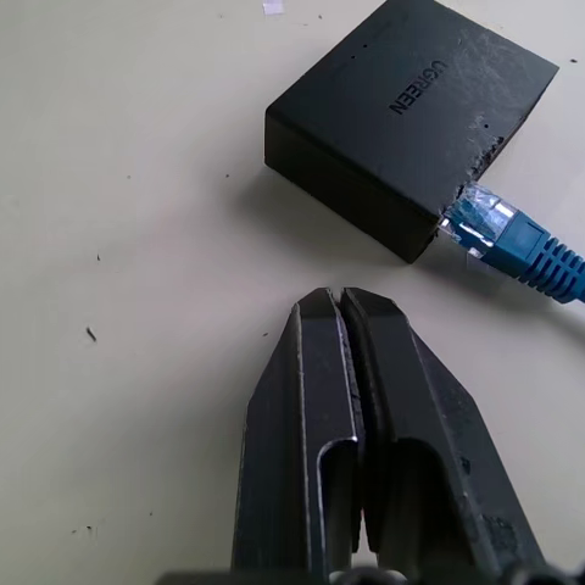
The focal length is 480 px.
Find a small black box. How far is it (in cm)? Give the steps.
Pixel: (407, 110)
Opposite edges: (329, 53), (484, 169)
Apparent span = sqrt((484 - 329)^2 + (169 - 53)^2) = 194 px
Physical span: about 4.5 cm
Distance = focal length * physical span / apparent span = 480 * 4.5 / 194 = 11.1 cm
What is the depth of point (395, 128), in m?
0.104
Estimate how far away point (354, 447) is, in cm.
5.9
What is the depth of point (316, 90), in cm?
10.7
